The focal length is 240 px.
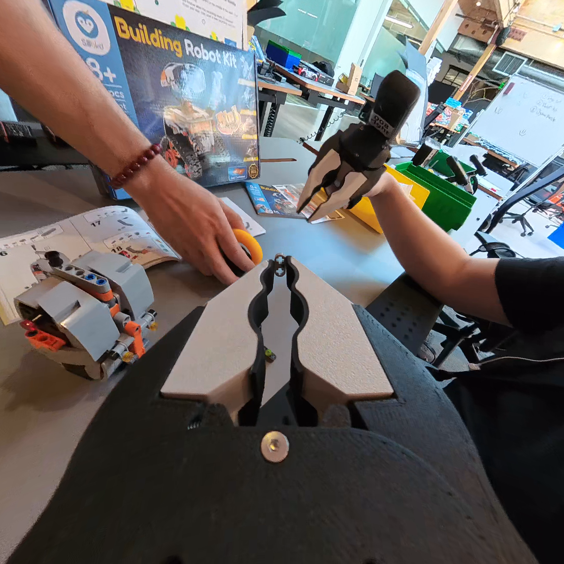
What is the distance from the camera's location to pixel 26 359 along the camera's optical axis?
0.704 feet

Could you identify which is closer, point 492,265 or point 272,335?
point 272,335

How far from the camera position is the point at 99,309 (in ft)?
0.515

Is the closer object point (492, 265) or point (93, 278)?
point (93, 278)

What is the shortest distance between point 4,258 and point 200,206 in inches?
8.83

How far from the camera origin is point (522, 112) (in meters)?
2.672

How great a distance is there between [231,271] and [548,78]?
24.752 feet

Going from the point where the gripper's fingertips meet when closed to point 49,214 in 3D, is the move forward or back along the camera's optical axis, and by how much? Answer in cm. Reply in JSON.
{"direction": "forward", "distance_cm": 17.5}

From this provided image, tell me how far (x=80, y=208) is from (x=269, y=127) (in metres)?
2.252

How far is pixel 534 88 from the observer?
256.4cm

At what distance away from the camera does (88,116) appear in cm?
24.3

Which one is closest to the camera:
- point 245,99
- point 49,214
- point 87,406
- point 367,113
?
point 87,406

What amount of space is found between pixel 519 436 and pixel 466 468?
304 mm

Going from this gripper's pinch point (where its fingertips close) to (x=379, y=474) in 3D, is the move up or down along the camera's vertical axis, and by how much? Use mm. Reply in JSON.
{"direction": "down", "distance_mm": 52}

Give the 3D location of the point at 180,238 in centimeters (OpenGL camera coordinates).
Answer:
(-12.8, 5.4, -29.9)

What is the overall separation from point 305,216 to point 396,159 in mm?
1157

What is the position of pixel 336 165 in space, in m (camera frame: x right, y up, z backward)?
(0.076, 0.163, -0.331)

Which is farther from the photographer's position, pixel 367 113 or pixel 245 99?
pixel 367 113

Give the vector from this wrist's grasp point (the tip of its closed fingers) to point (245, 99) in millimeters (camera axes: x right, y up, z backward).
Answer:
(-72, 346, -314)

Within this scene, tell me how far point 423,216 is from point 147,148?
430 mm

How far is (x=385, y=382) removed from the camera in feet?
0.219

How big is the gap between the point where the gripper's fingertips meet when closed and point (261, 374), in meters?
0.088

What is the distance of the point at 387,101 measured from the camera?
27.7 centimetres

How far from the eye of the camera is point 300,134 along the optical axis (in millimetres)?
3750

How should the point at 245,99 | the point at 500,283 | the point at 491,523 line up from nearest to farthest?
1. the point at 491,523
2. the point at 500,283
3. the point at 245,99

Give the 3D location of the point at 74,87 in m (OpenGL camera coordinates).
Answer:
(-0.204, 0.190, -0.232)

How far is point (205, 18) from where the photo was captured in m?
0.432
